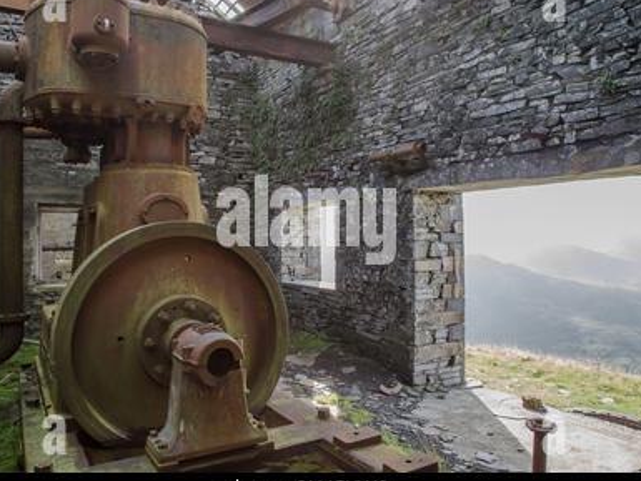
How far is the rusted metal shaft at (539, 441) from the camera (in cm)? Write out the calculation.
Edge pixels: (540, 416), (540, 473)
Actual span ≈ 31.3 cm
Apparent span = 473 − 416 = 57 px
Focal length ≈ 510 px
Depth = focal length × actual span / apparent span = 510 × 31.3 / 57 = 280.1 cm
